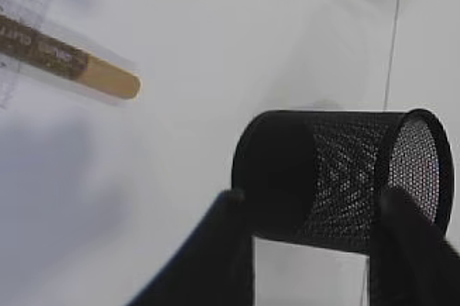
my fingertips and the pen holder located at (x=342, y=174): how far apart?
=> 243 mm.
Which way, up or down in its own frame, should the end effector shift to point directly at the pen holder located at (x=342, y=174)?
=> Down.
